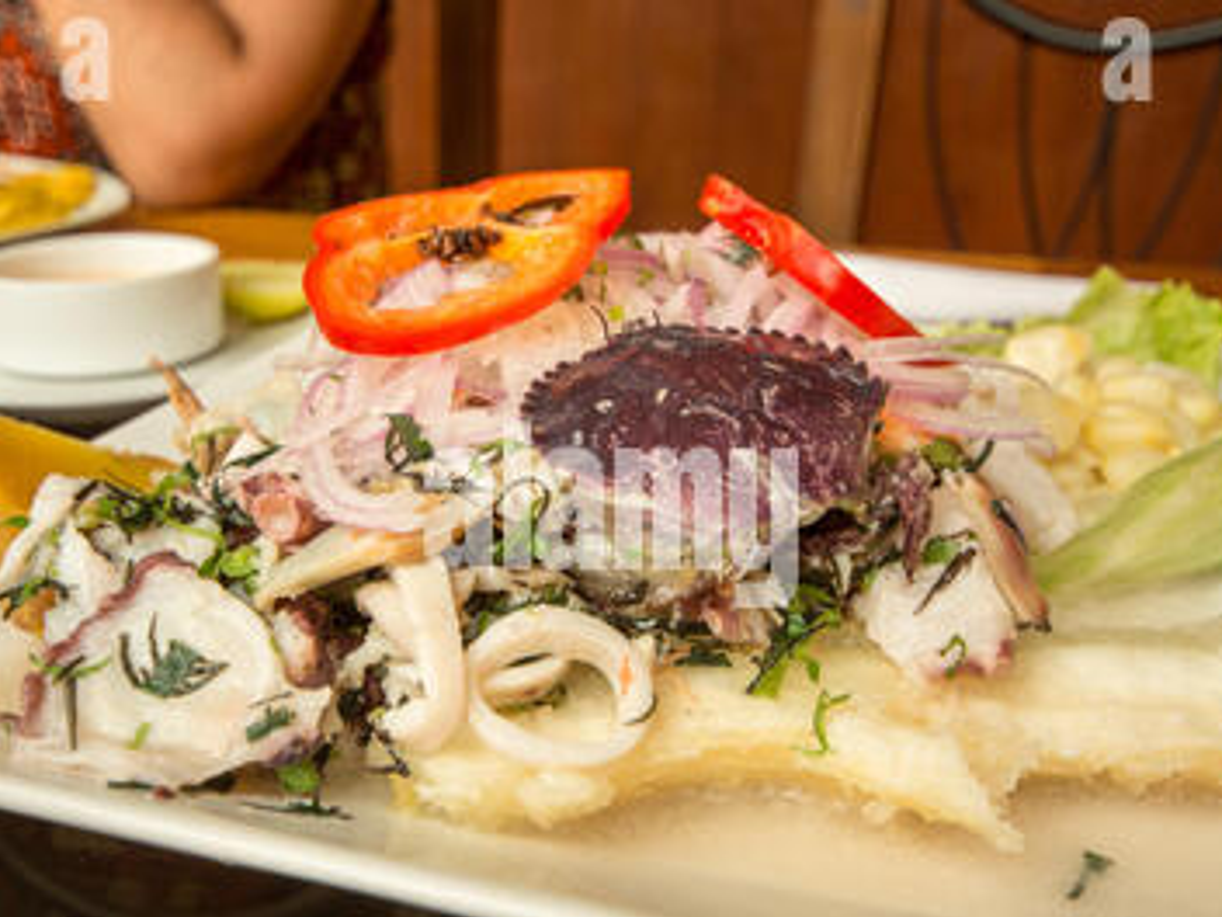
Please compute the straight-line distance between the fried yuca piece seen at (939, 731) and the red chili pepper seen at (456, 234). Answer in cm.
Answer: Approx. 13.5cm
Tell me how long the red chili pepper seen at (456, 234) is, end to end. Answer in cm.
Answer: Approx. 6.6cm
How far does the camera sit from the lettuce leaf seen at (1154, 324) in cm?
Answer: Approx. 50.0cm
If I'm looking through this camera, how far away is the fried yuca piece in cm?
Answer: Approx. 31.8cm
